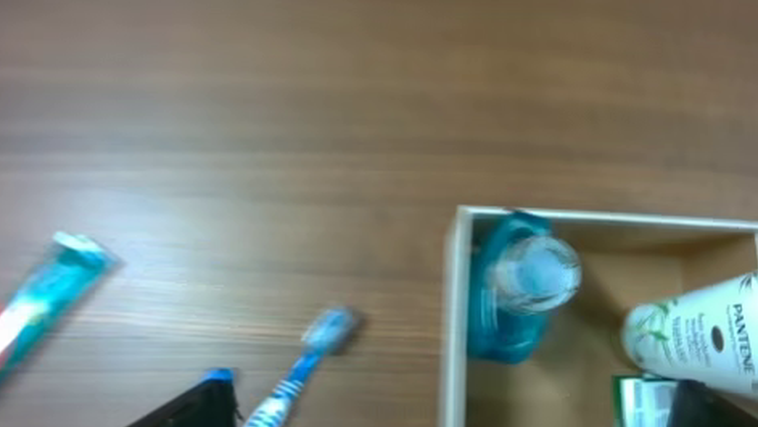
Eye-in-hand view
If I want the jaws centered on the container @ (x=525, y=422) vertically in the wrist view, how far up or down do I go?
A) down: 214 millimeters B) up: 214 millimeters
A) down: 214 millimeters
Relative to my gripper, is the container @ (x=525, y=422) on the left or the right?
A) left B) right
B) right
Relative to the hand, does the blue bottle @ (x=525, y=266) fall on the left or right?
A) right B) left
A) right
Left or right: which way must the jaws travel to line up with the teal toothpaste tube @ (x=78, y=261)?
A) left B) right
A) left
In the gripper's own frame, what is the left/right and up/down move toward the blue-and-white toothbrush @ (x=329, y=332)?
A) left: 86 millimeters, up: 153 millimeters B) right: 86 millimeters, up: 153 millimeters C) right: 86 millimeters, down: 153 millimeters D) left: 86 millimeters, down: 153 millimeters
D) left: 86 millimeters, down: 153 millimeters
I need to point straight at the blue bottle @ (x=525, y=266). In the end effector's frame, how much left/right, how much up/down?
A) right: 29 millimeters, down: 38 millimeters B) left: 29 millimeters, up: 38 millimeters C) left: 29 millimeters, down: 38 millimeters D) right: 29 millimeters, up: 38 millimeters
A) right: 29 millimeters, down: 38 millimeters
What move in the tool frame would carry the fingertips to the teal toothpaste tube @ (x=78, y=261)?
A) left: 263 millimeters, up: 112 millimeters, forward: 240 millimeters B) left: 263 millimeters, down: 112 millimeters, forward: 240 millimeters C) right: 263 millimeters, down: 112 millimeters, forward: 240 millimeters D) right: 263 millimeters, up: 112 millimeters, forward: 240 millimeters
B) left: 263 millimeters, down: 112 millimeters, forward: 240 millimeters
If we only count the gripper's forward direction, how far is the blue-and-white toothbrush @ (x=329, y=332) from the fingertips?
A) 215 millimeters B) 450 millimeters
A) 215 millimeters
